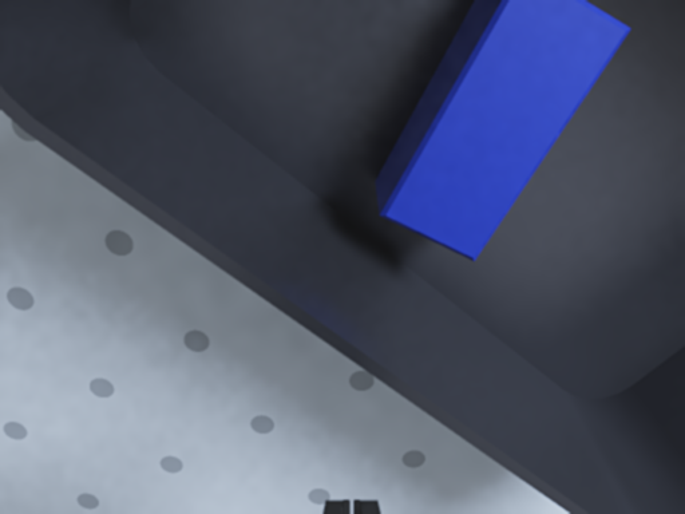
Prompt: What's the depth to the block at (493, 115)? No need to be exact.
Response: 15 cm.

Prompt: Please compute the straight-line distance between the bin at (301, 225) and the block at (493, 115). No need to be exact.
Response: 6 cm.

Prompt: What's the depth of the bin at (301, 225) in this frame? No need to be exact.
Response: 17 cm.

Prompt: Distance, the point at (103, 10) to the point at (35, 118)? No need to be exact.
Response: 6 cm.

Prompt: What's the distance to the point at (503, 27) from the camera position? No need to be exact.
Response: 14 cm.

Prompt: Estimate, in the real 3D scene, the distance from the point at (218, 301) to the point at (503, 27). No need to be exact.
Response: 15 cm.

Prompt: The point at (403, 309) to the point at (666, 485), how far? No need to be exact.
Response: 12 cm.

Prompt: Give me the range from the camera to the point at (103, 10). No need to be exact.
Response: 16 cm.

